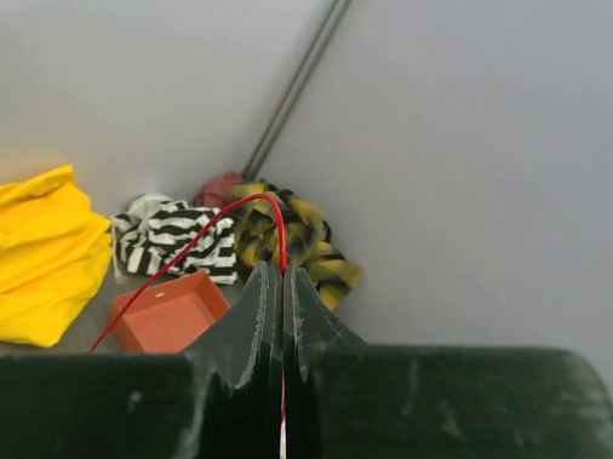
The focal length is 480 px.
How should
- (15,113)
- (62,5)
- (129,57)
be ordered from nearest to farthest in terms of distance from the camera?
(62,5)
(15,113)
(129,57)

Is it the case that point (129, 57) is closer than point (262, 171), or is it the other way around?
point (129, 57)

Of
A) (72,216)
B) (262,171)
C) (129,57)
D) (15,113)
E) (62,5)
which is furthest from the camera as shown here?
(262,171)

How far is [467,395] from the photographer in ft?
0.11

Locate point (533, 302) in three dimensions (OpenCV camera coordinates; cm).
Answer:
(35.9, 11.5, 76.5)

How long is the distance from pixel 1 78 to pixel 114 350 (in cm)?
43.0

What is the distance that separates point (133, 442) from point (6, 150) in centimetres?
78.9

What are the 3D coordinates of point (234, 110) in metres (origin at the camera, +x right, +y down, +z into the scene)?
(-0.145, -0.238, 0.943)

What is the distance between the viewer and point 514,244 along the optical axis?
2.516 feet

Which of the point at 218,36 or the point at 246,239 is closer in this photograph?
the point at 218,36

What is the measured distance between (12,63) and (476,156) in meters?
0.69

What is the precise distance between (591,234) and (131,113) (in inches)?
29.01

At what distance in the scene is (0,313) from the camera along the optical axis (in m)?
0.67

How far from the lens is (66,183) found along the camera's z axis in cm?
77.5

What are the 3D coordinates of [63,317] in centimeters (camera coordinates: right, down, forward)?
(-36.5, 13.3, 70.5)

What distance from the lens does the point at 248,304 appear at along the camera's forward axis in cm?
10.2

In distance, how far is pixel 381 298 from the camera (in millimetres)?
953

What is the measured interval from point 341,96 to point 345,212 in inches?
9.10

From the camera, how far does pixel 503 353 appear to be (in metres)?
0.03

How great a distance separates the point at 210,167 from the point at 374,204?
0.37 metres

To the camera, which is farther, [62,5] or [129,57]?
[129,57]

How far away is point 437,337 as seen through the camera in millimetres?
886

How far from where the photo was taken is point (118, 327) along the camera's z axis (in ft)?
2.49
